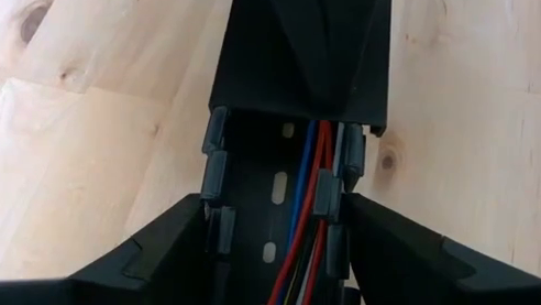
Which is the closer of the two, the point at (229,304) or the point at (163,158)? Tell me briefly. The point at (229,304) is the nearer one.
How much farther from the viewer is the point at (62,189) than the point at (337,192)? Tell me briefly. Around 4.1 cm, I think.
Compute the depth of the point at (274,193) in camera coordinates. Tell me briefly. Estimated at 10.3 cm.
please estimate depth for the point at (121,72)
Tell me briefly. Around 15.9 cm.
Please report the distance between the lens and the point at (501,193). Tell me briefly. Somewhere near 13.6 cm.
